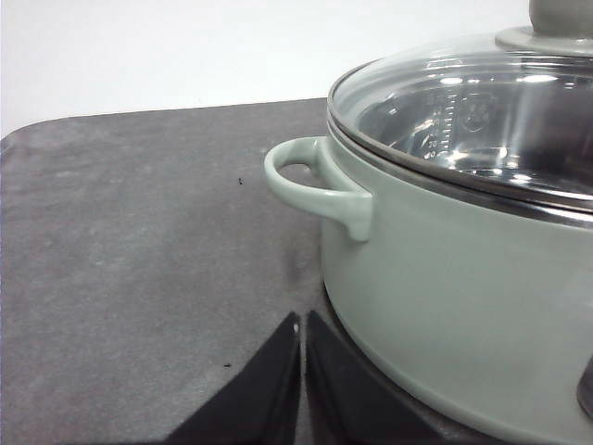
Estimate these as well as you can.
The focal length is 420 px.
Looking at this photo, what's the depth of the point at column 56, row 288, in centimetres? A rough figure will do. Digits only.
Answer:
33
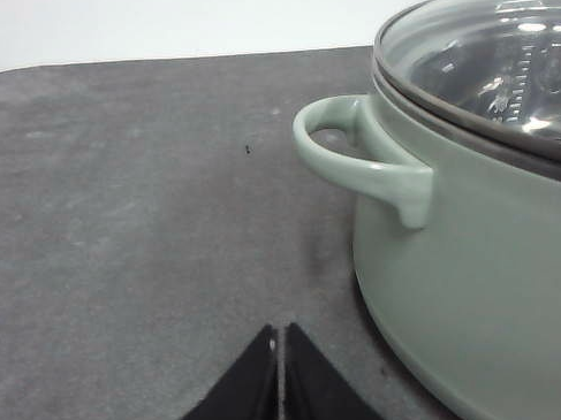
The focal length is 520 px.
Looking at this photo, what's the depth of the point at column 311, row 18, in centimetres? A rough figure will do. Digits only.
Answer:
69
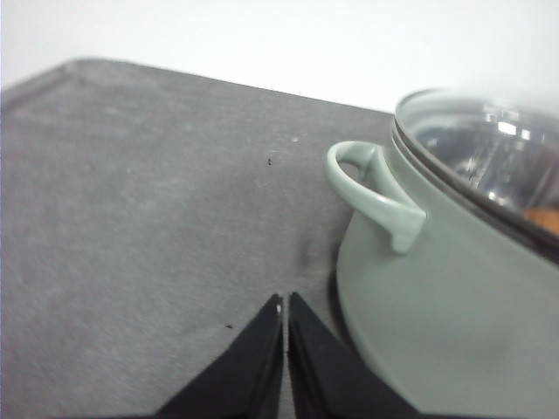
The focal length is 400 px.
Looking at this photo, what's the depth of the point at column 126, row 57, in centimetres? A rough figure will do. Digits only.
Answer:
69
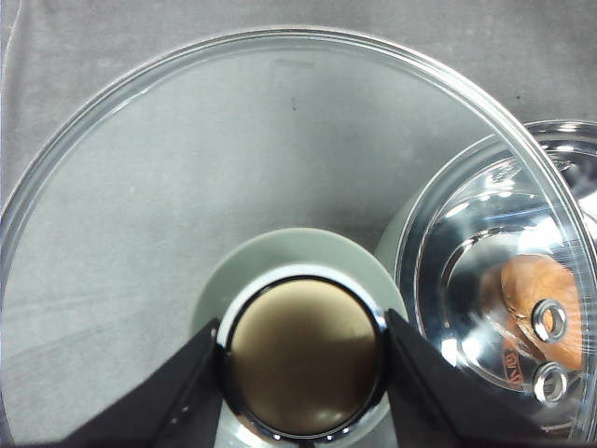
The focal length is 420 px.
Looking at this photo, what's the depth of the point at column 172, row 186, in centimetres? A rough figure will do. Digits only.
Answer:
45
